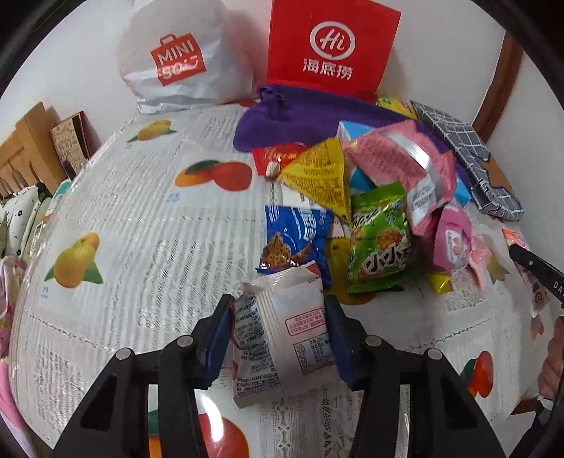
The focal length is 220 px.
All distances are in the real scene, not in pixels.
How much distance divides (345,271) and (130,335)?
165 millimetres

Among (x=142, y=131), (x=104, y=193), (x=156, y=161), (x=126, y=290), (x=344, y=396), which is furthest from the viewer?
(x=142, y=131)

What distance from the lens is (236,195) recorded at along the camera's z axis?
0.199 m

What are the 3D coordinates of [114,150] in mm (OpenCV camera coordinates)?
(-254, -147, 241)

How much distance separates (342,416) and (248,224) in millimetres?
162

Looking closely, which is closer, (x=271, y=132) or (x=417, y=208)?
(x=417, y=208)

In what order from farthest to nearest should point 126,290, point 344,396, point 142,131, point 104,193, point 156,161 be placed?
point 142,131
point 156,161
point 104,193
point 126,290
point 344,396

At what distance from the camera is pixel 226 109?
1.049 feet

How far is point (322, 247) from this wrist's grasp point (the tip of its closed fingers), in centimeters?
5.2

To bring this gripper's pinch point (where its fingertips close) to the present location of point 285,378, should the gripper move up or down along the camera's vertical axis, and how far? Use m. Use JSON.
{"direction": "down", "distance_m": 0.034}

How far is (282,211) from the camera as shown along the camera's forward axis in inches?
6.46

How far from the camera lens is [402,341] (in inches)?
5.04

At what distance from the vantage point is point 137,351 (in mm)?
110

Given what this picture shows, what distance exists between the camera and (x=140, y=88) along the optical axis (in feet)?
0.862

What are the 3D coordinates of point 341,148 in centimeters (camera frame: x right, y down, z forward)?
(4.0, -6.1, 12.4)

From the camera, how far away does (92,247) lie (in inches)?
5.90

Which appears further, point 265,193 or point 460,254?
point 265,193

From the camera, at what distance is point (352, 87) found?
32.7 cm

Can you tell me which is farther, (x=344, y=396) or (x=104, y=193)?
(x=104, y=193)

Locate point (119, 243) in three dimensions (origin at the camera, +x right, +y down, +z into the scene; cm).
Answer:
(-14.2, -0.1, 15.6)

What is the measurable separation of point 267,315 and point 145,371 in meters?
0.067

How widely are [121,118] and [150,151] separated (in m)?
0.418

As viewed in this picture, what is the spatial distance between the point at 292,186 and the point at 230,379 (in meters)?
0.154

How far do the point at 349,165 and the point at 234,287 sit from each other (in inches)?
5.32

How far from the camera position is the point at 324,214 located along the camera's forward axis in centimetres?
16.6

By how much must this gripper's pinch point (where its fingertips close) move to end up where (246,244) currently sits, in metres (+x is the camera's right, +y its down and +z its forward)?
(-0.025, -0.035, 0.038)

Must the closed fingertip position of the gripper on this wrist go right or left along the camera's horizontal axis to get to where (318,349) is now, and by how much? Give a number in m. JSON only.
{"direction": "right", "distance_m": 0.020}
